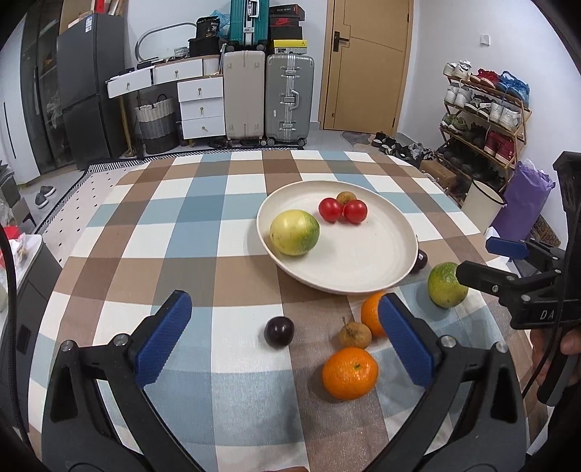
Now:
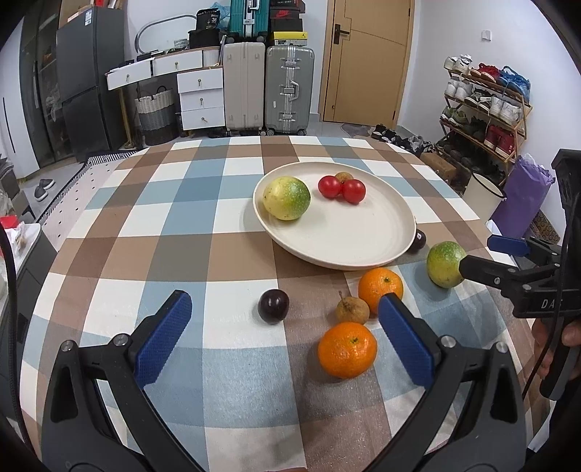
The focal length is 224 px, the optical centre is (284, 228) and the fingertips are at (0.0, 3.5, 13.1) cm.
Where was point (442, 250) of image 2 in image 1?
[443, 272]
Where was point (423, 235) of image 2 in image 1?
[425, 255]
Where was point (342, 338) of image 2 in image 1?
[345, 364]
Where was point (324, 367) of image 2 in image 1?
[327, 390]
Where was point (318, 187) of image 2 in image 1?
[319, 210]
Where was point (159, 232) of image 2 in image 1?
[164, 254]
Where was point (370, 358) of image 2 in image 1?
[372, 381]
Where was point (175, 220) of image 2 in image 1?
[179, 242]
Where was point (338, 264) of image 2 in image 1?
[342, 290]
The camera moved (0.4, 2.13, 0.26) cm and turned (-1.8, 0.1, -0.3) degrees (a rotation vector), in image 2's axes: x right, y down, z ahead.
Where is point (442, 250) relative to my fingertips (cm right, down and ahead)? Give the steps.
In image 1: (443, 272)
Lens distortion: too large to triangulate
Depth by eye ≈ 21.4 cm
Right of the camera ≈ 18.5 cm
Down from the camera ≈ 2.7 cm
From the fingertips = (right, down, depth) - fingertips = (18.5, 2.7, 21.4) - (0.0, 3.5, 13.1) = (18.5, -0.8, 8.3) cm
Would closing now pinch that exact spot? no
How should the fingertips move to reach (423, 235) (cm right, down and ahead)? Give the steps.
In image 1: (425, 255)
Lens distortion: too large to triangulate
Depth by eye ≈ 26.3 cm
Right of the camera ≈ 19.0 cm
Down from the camera ≈ 1.0 cm
From the fingertips = (right, down, depth) - fingertips = (19.0, 1.0, 26.3) - (0.0, 3.5, 13.1) = (19.0, -2.5, 13.2) cm
Would closing now pinch that exact spot? no
